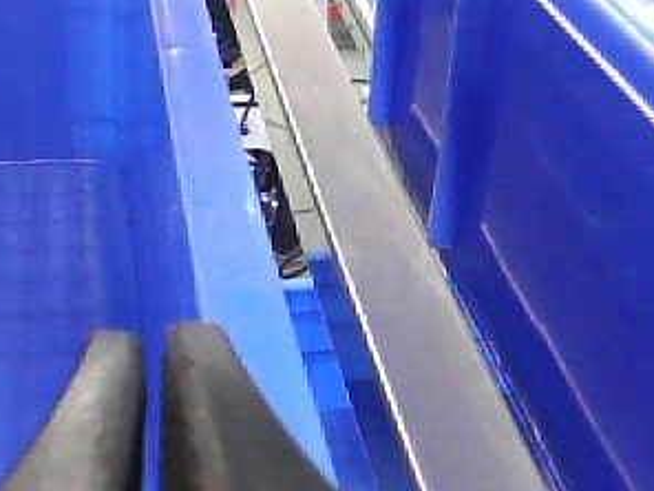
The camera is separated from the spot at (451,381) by 377 mm.
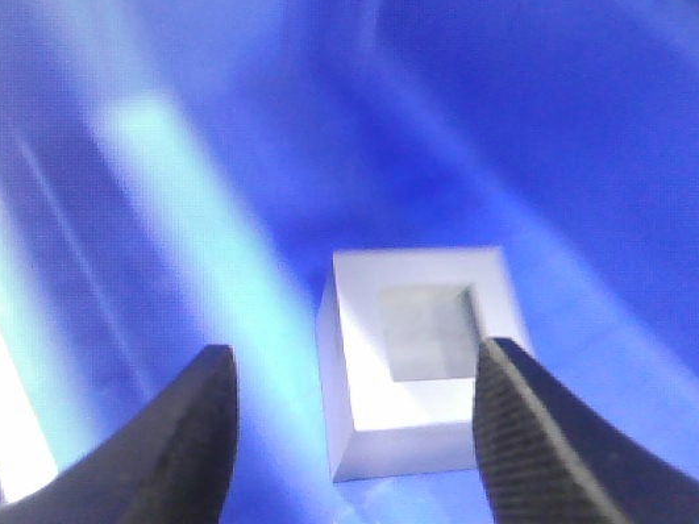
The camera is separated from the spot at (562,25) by 383 mm.
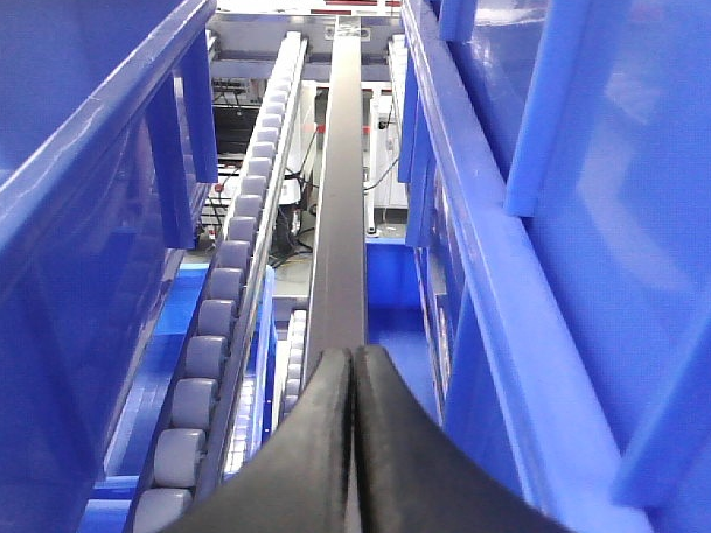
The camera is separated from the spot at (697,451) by 102 mm.
